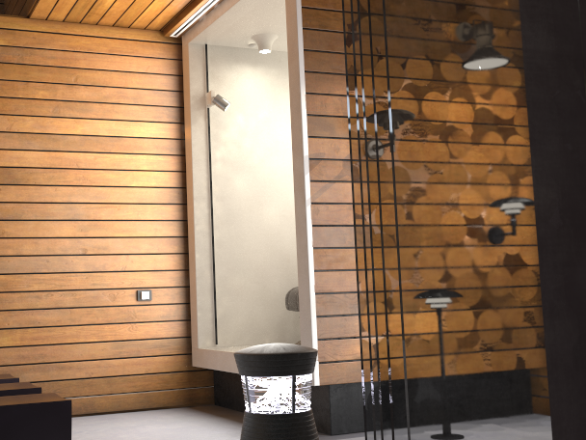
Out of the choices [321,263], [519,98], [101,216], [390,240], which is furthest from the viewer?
[101,216]

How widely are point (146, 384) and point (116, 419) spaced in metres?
0.49

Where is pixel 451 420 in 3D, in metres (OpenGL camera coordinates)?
(0.44, -0.56, -2.44)

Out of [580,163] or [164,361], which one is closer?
[580,163]

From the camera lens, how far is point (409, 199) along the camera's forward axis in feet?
8.05

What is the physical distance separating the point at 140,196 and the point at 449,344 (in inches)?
182

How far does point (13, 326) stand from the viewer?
6.19 meters

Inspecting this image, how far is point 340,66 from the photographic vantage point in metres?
5.30

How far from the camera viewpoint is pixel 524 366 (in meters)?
2.58

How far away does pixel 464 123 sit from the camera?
2.57m

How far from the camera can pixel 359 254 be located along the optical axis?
8.61 ft

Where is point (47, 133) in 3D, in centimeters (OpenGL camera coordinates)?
(-189, 67, -647)

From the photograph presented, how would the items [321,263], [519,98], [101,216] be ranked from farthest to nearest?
[101,216], [321,263], [519,98]

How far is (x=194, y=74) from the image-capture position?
6866mm

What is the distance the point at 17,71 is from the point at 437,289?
4.84 meters

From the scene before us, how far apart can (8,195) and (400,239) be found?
4554 mm

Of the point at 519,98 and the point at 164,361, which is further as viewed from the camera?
the point at 164,361

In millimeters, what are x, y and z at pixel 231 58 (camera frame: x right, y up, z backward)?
(-508, 1339, -7040)

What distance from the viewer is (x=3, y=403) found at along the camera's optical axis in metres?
3.99

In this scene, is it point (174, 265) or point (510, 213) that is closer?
point (510, 213)

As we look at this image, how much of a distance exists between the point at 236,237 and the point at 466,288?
4487 mm

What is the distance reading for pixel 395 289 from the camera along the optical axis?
2496 millimetres

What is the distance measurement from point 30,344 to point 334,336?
8.17 ft
